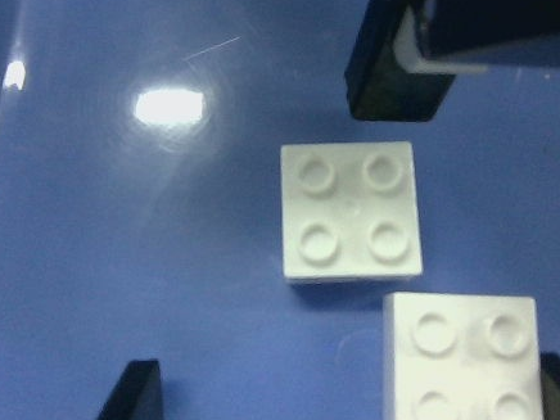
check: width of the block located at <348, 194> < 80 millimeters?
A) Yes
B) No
A) Yes
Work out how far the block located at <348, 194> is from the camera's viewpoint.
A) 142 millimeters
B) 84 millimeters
A) 142 millimeters
